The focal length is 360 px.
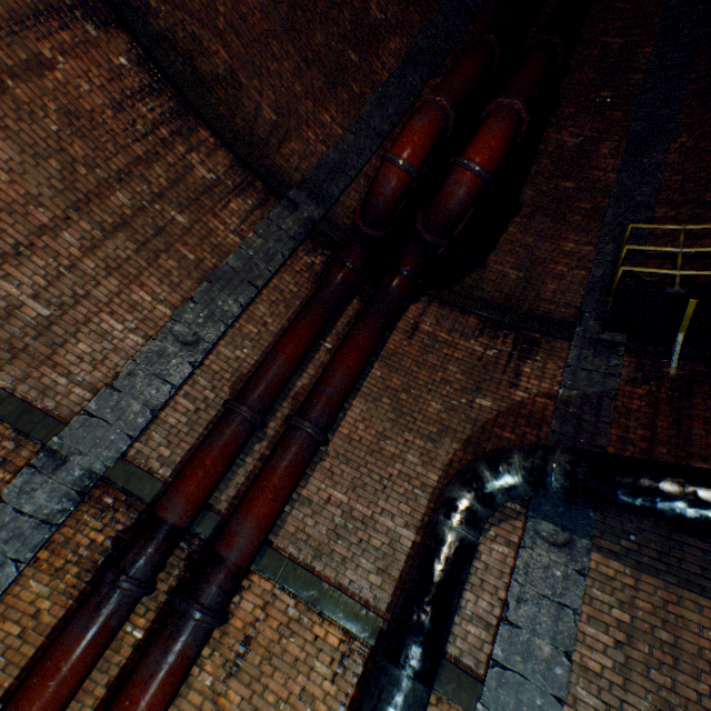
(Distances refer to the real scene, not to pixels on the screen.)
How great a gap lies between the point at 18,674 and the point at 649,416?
7.85 m

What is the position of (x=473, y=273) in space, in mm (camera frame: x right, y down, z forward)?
(2252, -1554, 6766)

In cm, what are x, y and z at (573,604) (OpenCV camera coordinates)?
(229, 262, 373)

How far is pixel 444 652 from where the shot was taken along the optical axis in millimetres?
3904

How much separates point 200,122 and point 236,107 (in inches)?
30.2

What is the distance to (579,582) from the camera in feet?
12.6

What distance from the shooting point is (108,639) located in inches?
139

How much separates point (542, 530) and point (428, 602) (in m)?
1.63

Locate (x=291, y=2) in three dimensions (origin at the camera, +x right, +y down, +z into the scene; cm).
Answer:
(-117, -643, 648)

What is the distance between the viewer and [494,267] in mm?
6812

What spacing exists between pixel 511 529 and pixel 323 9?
9369 mm

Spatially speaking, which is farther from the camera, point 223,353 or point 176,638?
point 223,353

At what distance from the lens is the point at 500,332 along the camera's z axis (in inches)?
241

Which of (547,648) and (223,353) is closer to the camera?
(547,648)

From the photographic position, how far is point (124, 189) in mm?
5074

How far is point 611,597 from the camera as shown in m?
3.82

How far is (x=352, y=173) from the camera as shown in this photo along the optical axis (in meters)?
6.88

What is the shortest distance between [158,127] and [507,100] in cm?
500

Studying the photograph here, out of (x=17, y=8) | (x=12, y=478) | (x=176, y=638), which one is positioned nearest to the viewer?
(x=176, y=638)

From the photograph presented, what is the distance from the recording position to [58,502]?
3967 millimetres

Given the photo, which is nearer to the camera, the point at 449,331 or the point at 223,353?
the point at 223,353

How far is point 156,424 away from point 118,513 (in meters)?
1.10

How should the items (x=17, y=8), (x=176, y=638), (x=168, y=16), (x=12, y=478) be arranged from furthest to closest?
(x=168, y=16), (x=17, y=8), (x=12, y=478), (x=176, y=638)
